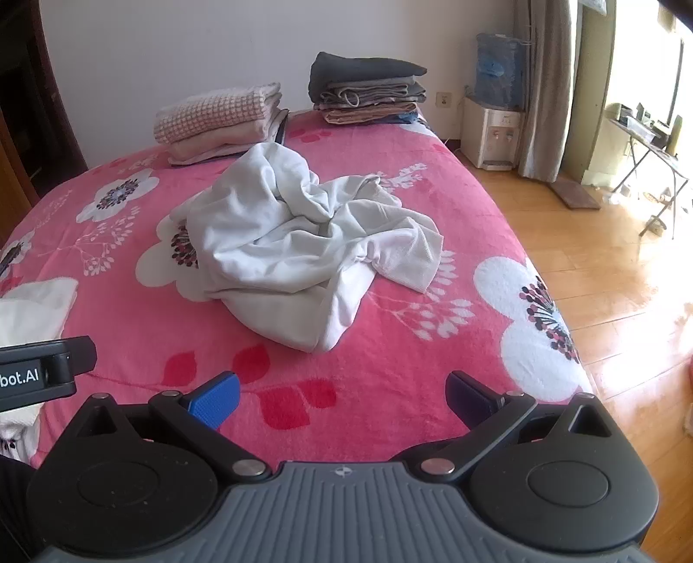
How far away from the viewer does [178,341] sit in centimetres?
33.9

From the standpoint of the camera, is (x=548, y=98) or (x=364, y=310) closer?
(x=364, y=310)

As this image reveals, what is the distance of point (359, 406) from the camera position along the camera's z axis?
10.93 inches

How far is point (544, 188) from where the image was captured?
137.8 cm

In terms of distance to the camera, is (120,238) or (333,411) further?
(120,238)

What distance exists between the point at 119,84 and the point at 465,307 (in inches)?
73.98

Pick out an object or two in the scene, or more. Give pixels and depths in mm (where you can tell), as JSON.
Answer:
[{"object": "water dispenser", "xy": [490, 134]}, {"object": "crumpled pale grey-white garment", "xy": [303, 243], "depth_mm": 374}, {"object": "pink flowered bed", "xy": [390, 347], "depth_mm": 314}, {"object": "white knitted garment", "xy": [30, 303]}]

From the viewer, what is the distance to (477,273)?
14.49 inches

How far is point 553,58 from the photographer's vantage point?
89.2cm

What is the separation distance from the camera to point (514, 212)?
4.075ft

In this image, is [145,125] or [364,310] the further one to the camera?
[145,125]

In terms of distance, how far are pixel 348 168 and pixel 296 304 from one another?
32.0cm

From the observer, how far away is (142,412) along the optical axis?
77 millimetres

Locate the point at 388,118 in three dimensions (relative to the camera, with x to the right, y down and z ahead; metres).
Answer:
(0.102, -0.428, 0.686)

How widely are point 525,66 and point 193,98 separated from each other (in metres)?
1.422

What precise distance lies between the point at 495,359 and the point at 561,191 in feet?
4.998

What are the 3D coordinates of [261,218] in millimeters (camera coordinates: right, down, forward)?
(-95, -89, 346)

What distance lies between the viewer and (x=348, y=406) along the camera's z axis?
0.278m
